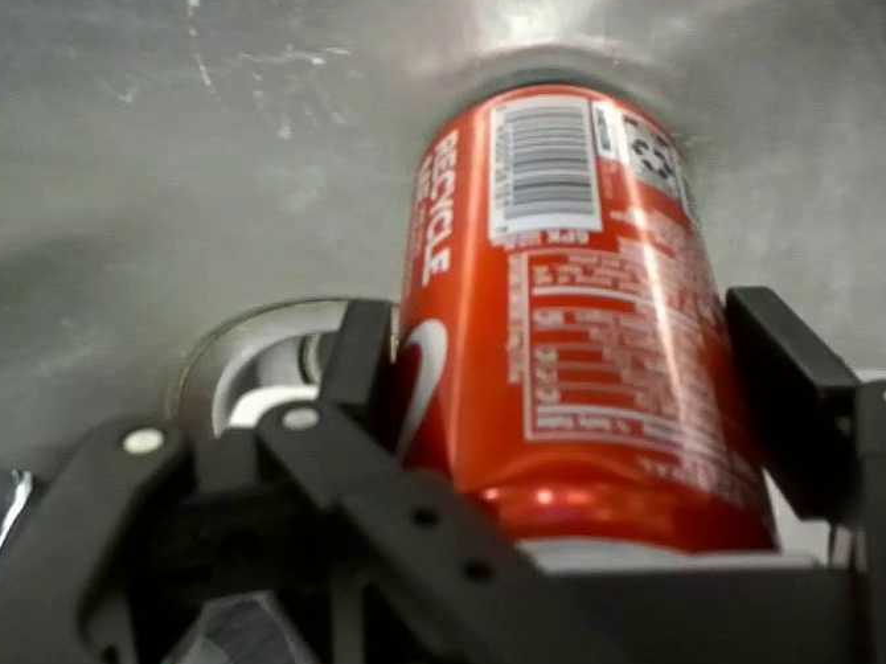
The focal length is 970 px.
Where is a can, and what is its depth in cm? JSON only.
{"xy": [571, 410], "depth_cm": 12.4}
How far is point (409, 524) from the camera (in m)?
0.09
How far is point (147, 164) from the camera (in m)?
0.22
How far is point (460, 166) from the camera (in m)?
0.17
